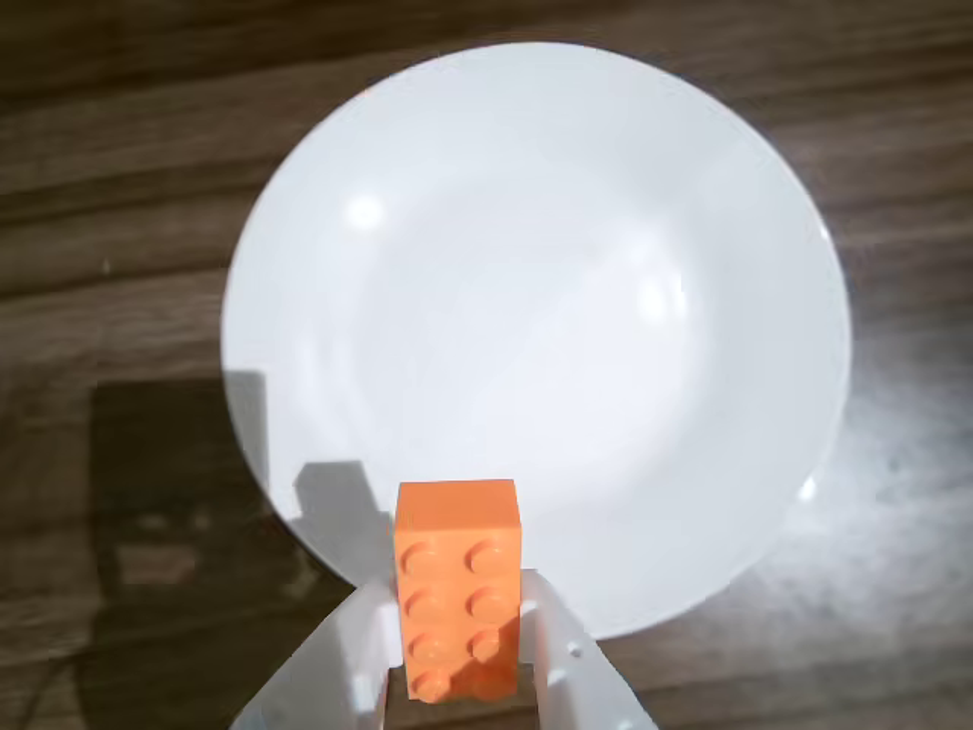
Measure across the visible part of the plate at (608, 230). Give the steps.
Real size ≈ 18.2 cm
Opposite edges: (233, 262), (844, 399)
Apparent size = √((844 - 233)² + (399 - 262)²) = 626 px
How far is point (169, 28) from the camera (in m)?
0.21
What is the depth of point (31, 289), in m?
0.19
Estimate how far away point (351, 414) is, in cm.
16.2
